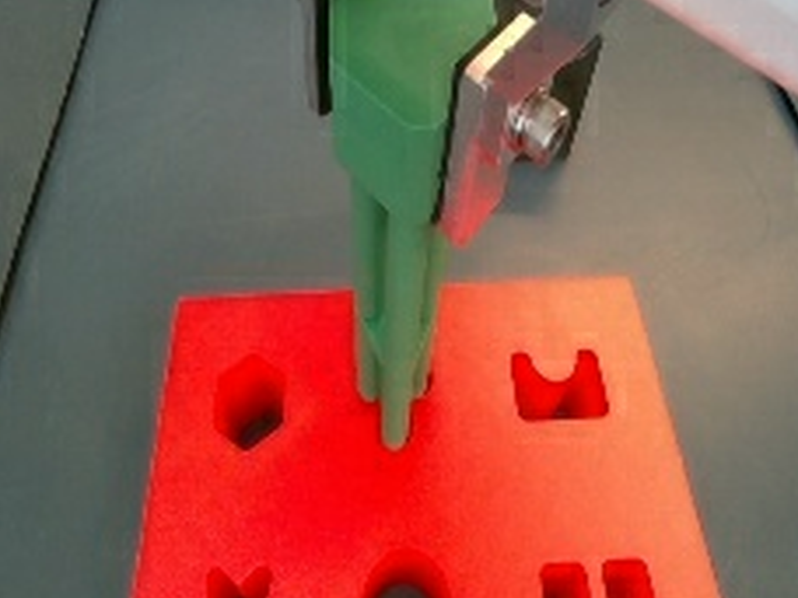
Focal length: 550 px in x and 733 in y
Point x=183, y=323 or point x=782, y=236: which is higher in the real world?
Point x=183, y=323.
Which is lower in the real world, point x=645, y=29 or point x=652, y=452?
Point x=645, y=29.
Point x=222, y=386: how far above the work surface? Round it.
0.05 metres.
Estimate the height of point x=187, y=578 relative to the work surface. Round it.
0.05 metres.
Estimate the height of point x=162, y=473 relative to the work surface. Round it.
0.05 metres.
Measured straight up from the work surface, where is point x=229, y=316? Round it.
0.05 metres.
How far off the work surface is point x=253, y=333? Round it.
0.05 metres.
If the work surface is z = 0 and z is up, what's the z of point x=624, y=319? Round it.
0.05 metres.
